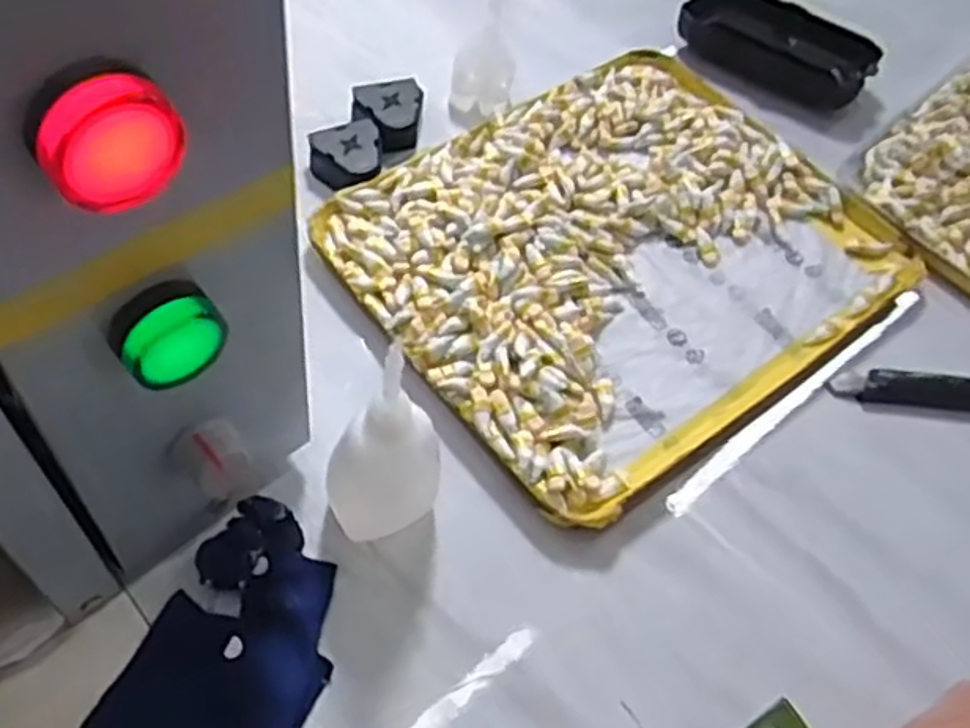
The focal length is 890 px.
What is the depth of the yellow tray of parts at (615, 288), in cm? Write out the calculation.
Endpoints: (437, 396), (767, 128)
Real span ≈ 20.9 cm
Span in the image = √((767 - 437)² + (396 - 128)²) = 425 px
Depth = focal length × real span / span in the image = 890 × 20.9 / 425 = 43.8 cm
